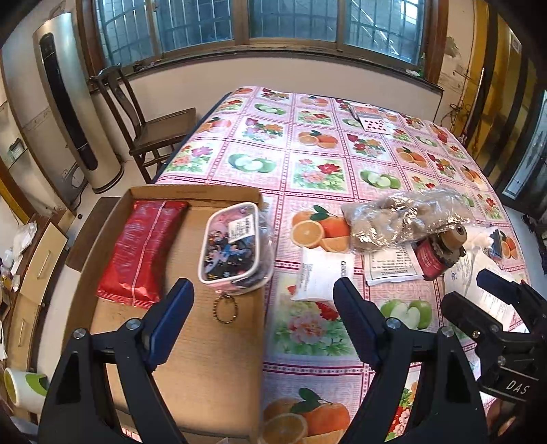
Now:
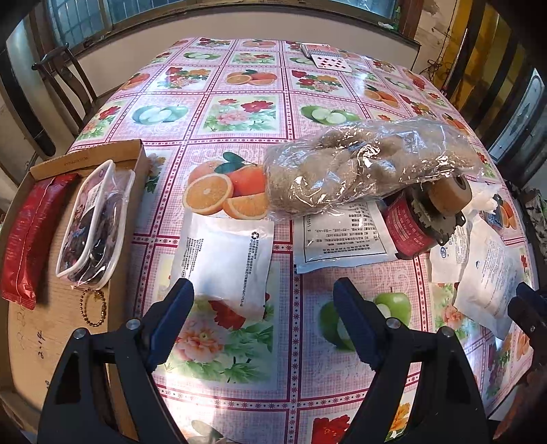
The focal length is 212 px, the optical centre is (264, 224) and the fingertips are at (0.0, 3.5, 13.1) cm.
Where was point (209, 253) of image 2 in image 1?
[316, 273]
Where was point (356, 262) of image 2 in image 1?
[400, 279]
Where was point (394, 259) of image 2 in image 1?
[421, 279]
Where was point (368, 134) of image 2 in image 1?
[409, 202]
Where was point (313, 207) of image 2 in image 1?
[379, 247]
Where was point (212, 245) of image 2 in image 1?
[318, 268]
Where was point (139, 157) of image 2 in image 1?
[259, 202]
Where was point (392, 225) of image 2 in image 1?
[420, 258]
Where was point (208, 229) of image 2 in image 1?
[314, 258]
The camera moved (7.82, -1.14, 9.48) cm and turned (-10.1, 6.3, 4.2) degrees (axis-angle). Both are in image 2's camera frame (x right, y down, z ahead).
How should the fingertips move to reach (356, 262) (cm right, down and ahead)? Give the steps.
Same point in image 1: (400, 279)
Lens distortion: too large to triangulate
Estimated depth ≈ 14.7 cm
Right of the camera ≈ 6.9 cm
Down from the camera ≈ 2.9 cm
From the fingertips = (right, down, depth) - fingertips = (6.9, 2.9, 14.7) - (0.0, 3.5, 13.1) = (6.9, -0.6, 1.6) cm
Between the fingers? no
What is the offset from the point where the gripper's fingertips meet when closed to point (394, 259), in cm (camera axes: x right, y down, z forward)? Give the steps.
Same point in image 1: (421, 279)
Lens distortion: too large to triangulate
Estimated depth ≈ 14.6 cm
Right of the camera ≈ 10.6 cm
Down from the camera ≈ 2.9 cm
From the fingertips = (right, down, depth) - fingertips = (10.6, 2.9, 14.6) - (0.0, 3.5, 13.1) = (10.6, -0.6, 1.5) cm
Between the fingers? no
